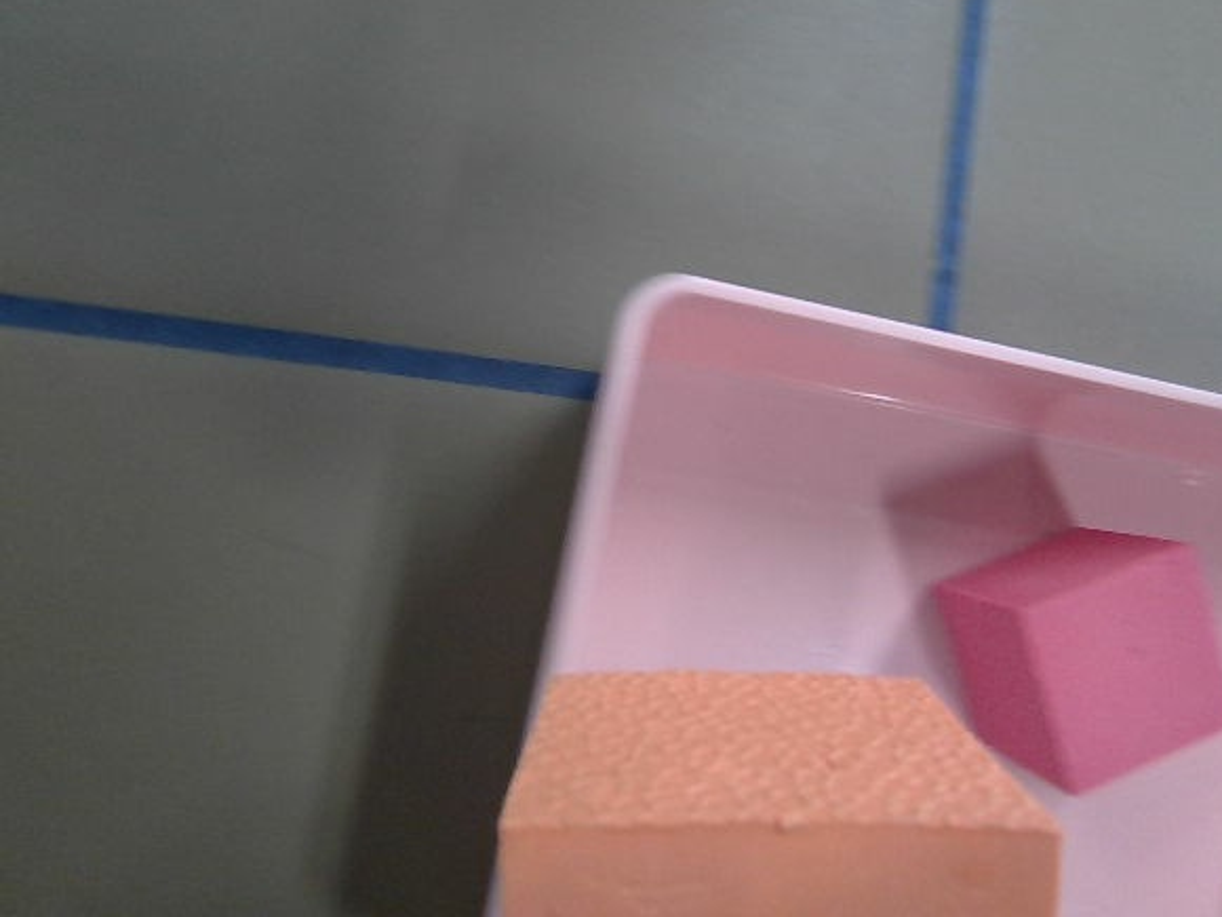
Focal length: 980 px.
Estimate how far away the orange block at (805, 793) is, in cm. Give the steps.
Physical size ≈ 5.8 cm
Endpoints: (508, 793), (1027, 793)
Size in pixels = 1027 - 508 = 519 px
Depth = focal length × physical size / size in pixels = 980 × 5.8 / 519 = 11.0 cm
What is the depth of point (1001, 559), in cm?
35.5
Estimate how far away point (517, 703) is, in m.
0.33
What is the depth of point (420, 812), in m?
0.32
